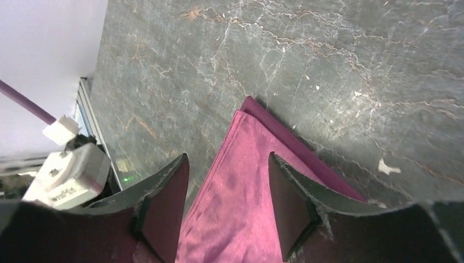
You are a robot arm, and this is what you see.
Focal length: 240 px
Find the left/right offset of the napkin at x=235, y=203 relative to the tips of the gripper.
The arm's lateral step to align the jaws with the napkin at x=235, y=203 is 0.6 centimetres to the right.
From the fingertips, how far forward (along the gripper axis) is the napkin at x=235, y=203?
The fingertips would draw even with the napkin at x=235, y=203 after a forward move of 0.6 centimetres.
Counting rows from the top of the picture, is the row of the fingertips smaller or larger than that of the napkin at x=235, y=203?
The row number is smaller for the fingertips.
